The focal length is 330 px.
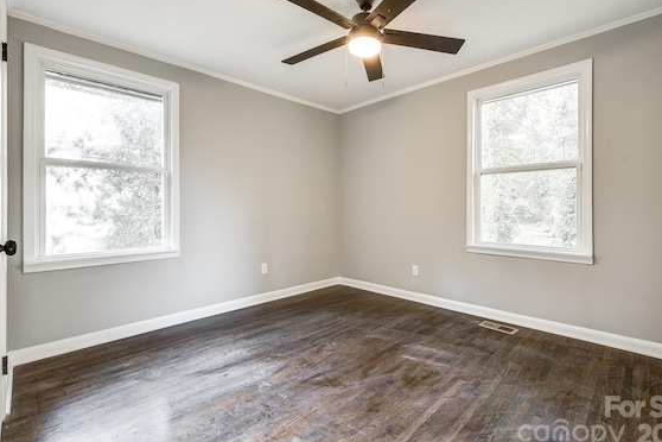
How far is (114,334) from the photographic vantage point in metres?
3.01

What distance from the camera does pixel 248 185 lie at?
391 cm

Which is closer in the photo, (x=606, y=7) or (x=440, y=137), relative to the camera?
(x=606, y=7)

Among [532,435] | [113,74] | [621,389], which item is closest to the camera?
[532,435]

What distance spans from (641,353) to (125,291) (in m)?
4.29

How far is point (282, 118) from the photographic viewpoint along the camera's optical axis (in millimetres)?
4225

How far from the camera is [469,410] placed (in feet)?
6.20

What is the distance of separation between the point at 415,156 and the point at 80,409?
12.0ft

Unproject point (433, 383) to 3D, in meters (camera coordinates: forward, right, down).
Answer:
(2.19, 0.69, 1.07)

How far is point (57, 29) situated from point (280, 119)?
7.06 feet

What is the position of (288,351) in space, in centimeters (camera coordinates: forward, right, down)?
(274, -33, 105)

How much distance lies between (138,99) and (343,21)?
2184 millimetres

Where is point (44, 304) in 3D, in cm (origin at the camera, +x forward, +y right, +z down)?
(271, -221, 64)

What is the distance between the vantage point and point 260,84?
3890 mm

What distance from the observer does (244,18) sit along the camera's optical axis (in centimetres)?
255

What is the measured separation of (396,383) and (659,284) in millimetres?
2125

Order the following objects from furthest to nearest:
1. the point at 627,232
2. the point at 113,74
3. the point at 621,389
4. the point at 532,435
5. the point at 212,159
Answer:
the point at 212,159 → the point at 113,74 → the point at 627,232 → the point at 621,389 → the point at 532,435

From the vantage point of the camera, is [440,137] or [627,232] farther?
[440,137]

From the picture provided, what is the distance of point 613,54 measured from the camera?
2528mm

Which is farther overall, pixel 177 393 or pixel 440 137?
pixel 440 137

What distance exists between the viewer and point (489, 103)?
132 inches

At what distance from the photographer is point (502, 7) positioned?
7.63 ft

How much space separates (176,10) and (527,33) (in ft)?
9.20
